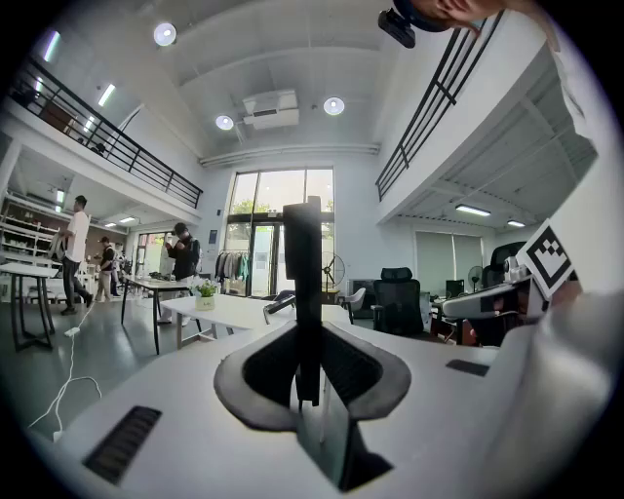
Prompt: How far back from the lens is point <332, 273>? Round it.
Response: 329 centimeters

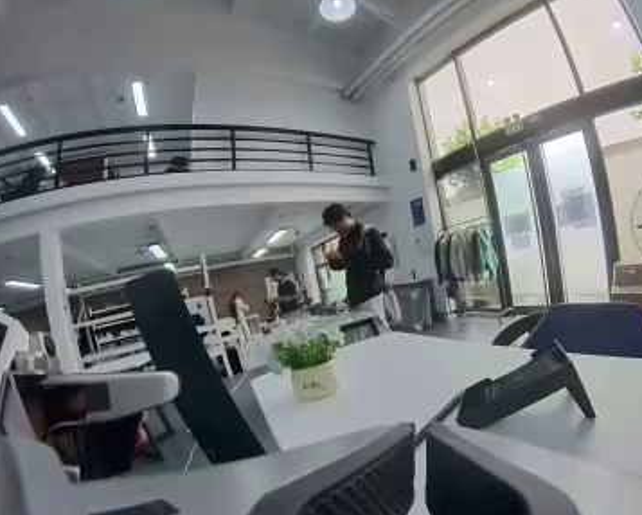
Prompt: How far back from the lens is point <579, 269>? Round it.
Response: 226 centimeters

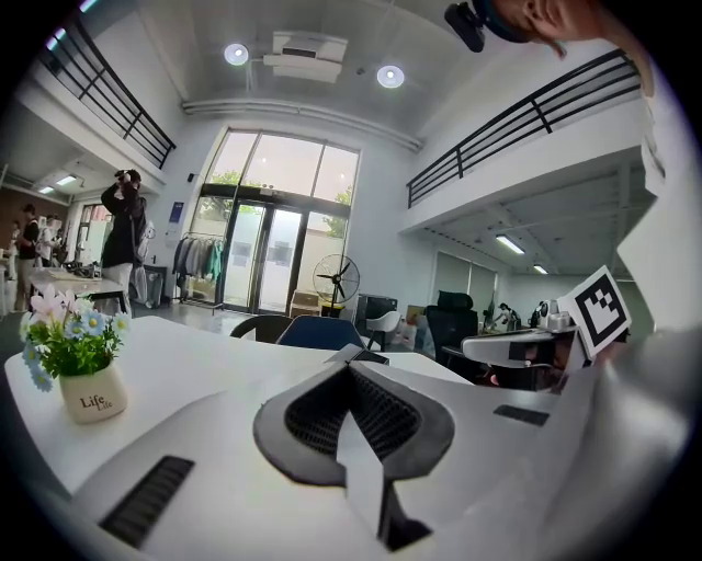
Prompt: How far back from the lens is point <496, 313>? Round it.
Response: 434 centimeters

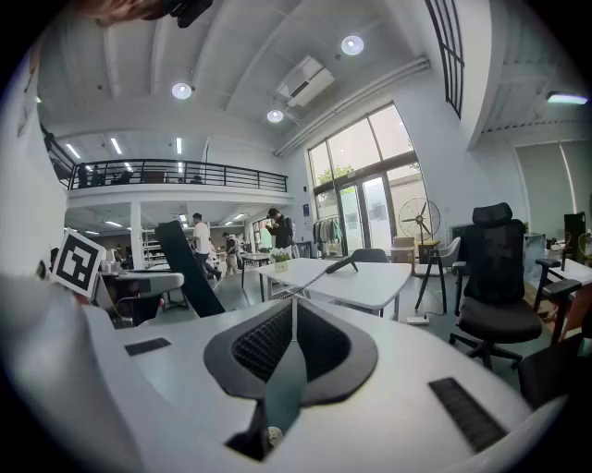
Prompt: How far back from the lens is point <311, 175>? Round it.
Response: 518 centimeters

